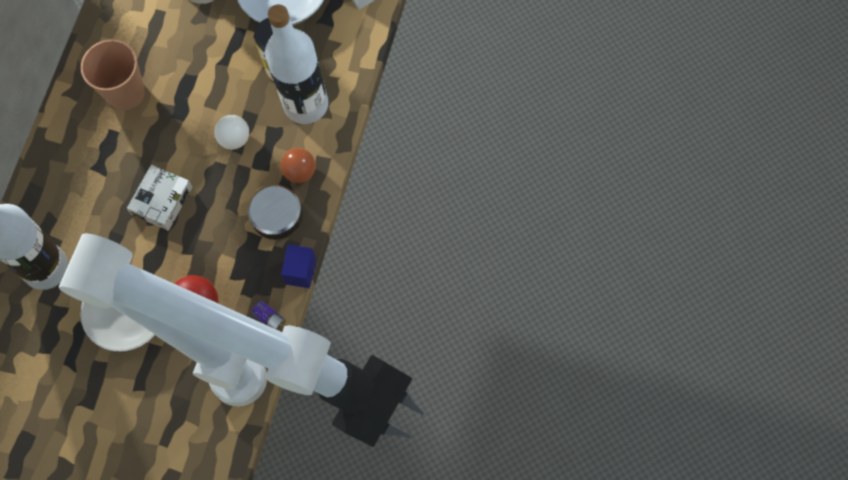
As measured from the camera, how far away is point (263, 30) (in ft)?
6.620

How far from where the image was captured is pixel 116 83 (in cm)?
213.1

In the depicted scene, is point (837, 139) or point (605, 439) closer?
point (605, 439)

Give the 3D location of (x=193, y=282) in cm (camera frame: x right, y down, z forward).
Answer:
(-35.7, 6.6, 193.6)

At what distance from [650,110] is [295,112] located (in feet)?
4.222

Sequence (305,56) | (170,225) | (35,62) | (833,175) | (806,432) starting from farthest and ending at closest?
(833,175) > (806,432) > (35,62) > (170,225) > (305,56)

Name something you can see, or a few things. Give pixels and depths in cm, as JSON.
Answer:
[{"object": "block", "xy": [298, 266], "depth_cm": 195.2}, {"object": "ball", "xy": [231, 132], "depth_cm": 203.5}]

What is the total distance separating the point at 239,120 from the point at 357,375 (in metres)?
0.566

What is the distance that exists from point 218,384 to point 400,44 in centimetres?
153.9

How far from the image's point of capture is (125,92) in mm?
2047

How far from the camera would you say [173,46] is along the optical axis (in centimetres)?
215.4

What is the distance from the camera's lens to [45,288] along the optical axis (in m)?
2.012

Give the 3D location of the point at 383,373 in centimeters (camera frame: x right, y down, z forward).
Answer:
(-5.6, 18.4, 172.2)

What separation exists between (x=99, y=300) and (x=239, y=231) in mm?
532

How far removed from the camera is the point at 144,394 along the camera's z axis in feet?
6.399

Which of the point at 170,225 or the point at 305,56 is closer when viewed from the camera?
the point at 305,56

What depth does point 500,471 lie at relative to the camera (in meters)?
2.802

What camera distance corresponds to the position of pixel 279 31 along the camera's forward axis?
184.4 cm
